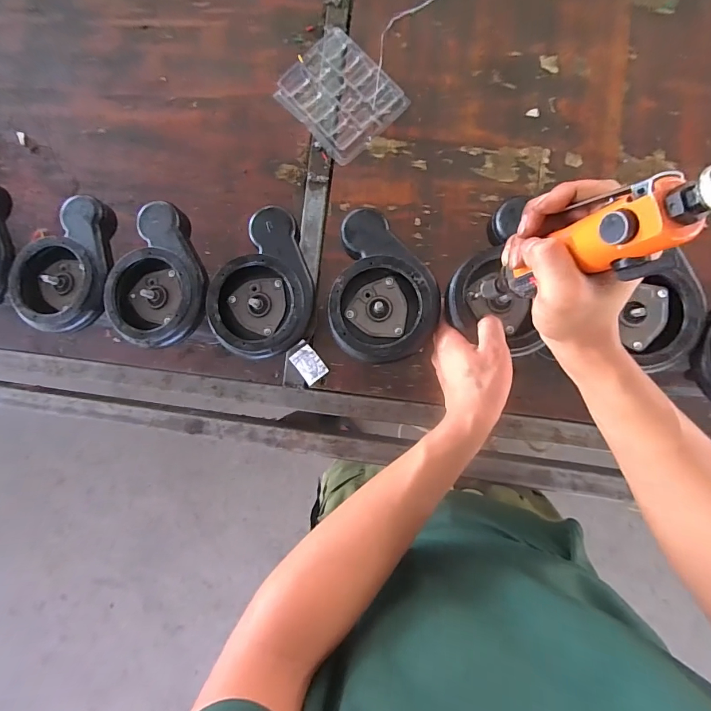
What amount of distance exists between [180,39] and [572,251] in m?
0.73

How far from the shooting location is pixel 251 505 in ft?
4.86

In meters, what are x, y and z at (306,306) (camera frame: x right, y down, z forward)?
(-0.056, -0.056, 0.424)

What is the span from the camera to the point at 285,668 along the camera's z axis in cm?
25.9

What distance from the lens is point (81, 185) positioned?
0.64 meters

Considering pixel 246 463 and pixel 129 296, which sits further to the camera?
pixel 246 463

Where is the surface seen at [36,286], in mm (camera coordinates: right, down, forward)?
(-402, -88, 456)

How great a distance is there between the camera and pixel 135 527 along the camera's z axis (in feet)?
4.79

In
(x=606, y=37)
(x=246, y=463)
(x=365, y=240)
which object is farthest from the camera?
(x=246, y=463)

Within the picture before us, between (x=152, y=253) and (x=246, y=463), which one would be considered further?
(x=246, y=463)

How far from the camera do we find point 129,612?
1.46 meters

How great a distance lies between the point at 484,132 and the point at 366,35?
0.25m

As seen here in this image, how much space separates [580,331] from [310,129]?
0.53 meters

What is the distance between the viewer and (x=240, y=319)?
43.8 cm

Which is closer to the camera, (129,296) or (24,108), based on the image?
(129,296)

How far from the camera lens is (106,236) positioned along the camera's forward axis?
1.498 ft

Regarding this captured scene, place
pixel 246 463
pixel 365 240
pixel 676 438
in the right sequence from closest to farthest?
pixel 676 438 → pixel 365 240 → pixel 246 463

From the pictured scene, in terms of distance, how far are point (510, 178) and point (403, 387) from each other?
0.36 meters

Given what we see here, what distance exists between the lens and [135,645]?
1490mm

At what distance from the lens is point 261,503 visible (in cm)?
147.9

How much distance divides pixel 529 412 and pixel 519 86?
0.50m

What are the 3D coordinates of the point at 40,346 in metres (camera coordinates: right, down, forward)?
(-0.543, -0.016, 0.627)

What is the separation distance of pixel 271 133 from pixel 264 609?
2.138ft
